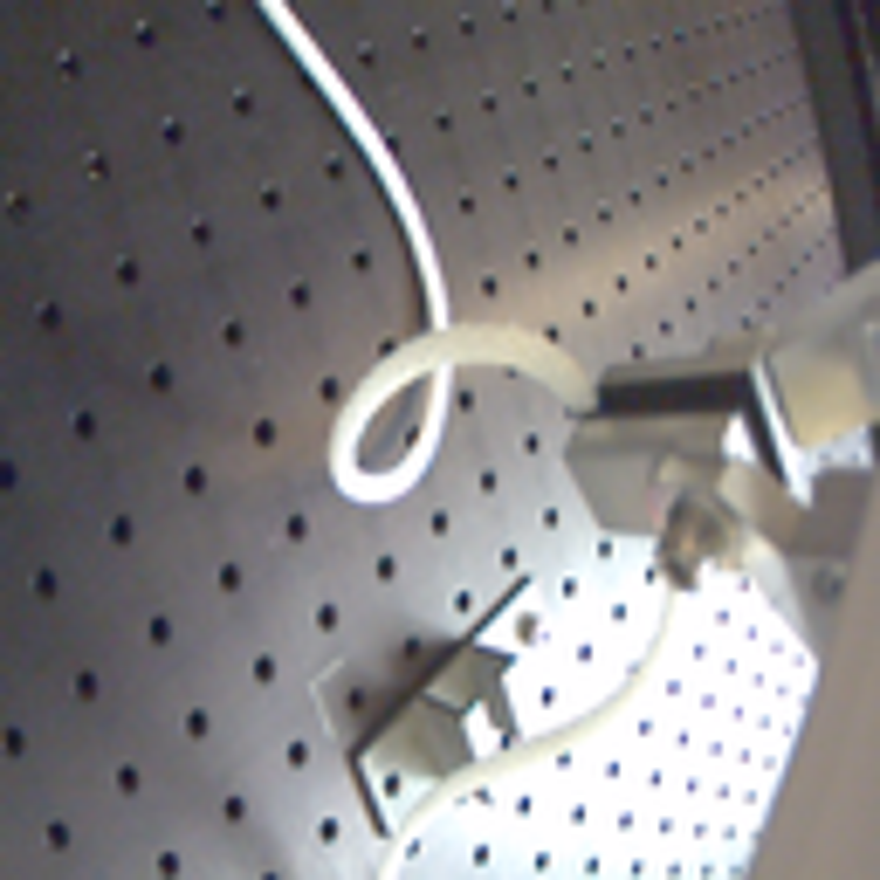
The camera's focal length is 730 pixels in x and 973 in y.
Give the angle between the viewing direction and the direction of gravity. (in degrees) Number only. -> 36
